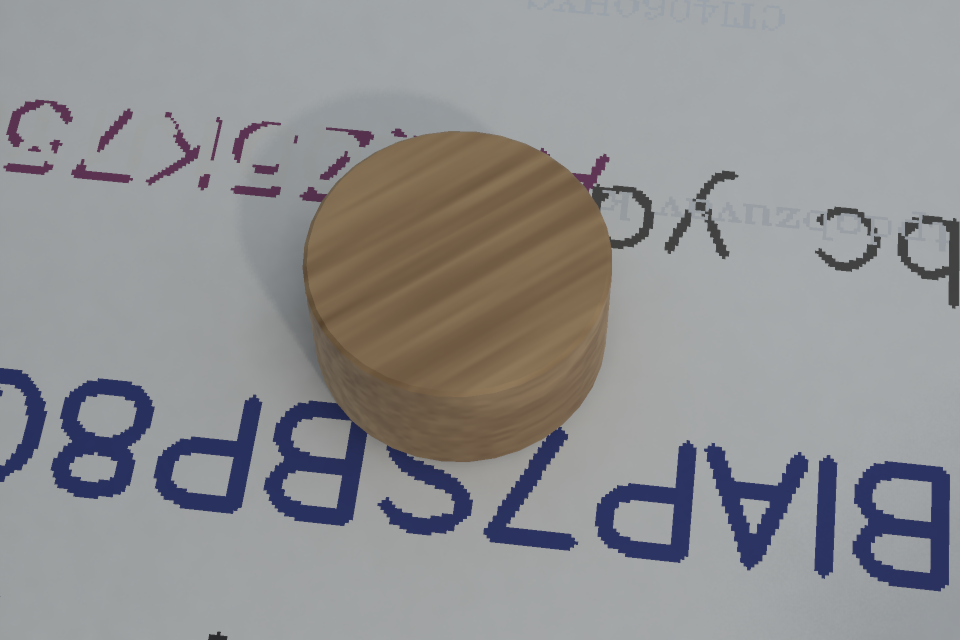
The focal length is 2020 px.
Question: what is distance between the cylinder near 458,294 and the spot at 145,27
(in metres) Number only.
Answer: 0.108

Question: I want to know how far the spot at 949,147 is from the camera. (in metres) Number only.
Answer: 0.402

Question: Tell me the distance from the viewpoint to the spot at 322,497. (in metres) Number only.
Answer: 0.366

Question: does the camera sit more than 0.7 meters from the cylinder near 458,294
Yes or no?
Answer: No.

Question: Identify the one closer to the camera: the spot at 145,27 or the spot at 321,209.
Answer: spot at 321,209

